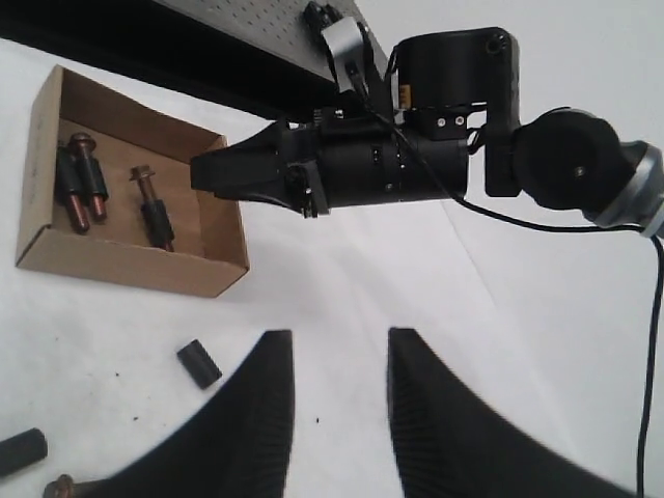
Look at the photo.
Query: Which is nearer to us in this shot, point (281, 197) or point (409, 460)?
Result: point (409, 460)
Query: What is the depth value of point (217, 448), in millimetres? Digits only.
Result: 71
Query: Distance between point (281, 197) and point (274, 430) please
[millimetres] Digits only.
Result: 273
